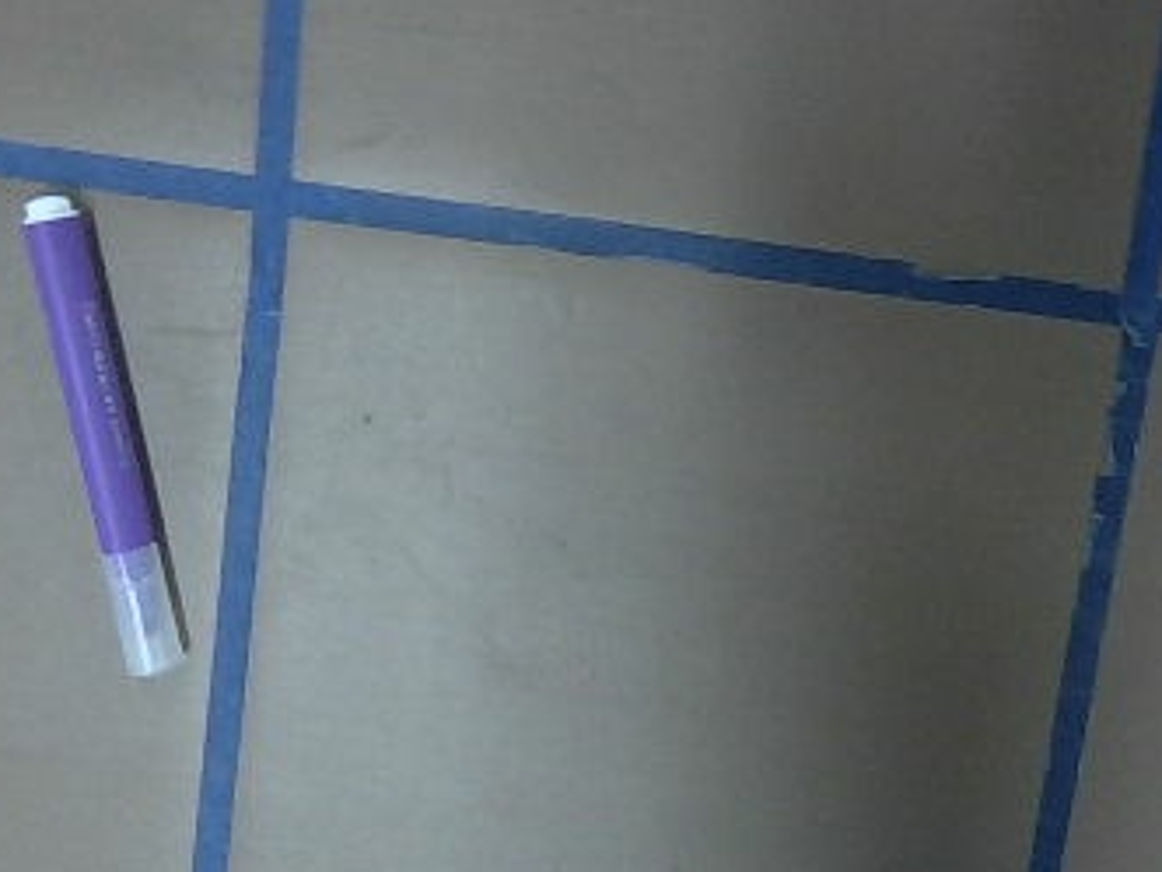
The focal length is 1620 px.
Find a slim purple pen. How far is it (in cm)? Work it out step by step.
Location: (57, 232)
Endpoints: (50, 198), (163, 671)
Apparent size = sqrt((163 - 50)^2 + (671 - 198)^2) = 486 px
Real size ≈ 13.5 cm
Distance from the camera = focal length * real size / apparent size = 1620 * 13.5 / 486 = 45.0 cm
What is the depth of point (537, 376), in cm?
45.2
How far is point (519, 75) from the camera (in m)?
0.438
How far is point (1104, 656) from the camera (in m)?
0.466
